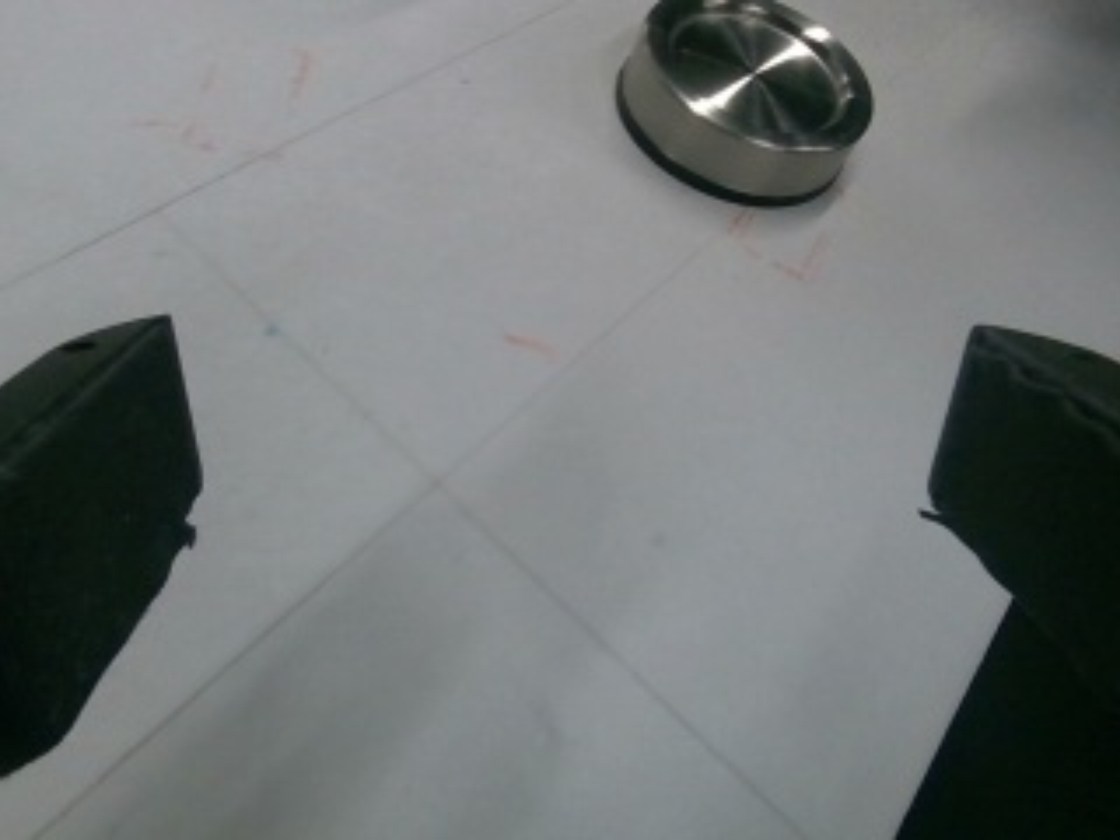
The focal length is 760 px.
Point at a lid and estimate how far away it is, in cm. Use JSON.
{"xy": [743, 96], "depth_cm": 21.2}
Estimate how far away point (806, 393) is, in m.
0.190
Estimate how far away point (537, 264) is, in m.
0.191
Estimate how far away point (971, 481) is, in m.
0.082
